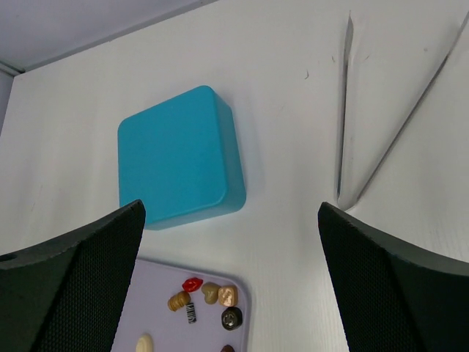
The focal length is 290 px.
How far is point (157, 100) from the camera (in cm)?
54.2
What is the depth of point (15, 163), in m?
0.695
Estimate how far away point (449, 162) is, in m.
0.327
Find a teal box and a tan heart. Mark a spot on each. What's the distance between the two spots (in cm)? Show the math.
Teal box: at (179, 163), depth ≈ 40.1 cm
Tan heart: at (210, 289), depth ≈ 39.8 cm
Gap across the image ≈ 18.1 cm
Depth gap = 40.1 - 39.8 = 0.3 cm
Total distance = sqrt(gap across the image^2 + depth gap^2) = sqrt(18.1^2 + 0.3^2) = 18.1 cm
